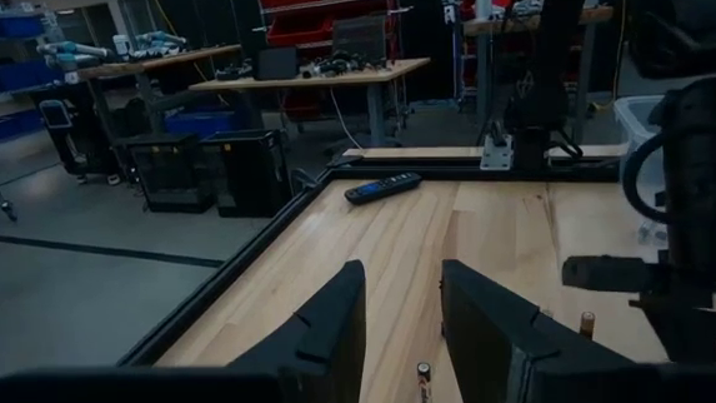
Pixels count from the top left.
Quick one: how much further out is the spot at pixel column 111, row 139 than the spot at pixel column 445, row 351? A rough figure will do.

about 304 centimetres

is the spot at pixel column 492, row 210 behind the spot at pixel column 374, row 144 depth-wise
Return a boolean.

false

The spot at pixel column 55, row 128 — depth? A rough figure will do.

about 353 centimetres

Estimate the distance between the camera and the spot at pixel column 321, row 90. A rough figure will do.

about 333 centimetres

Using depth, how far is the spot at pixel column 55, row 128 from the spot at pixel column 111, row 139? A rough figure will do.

about 59 centimetres

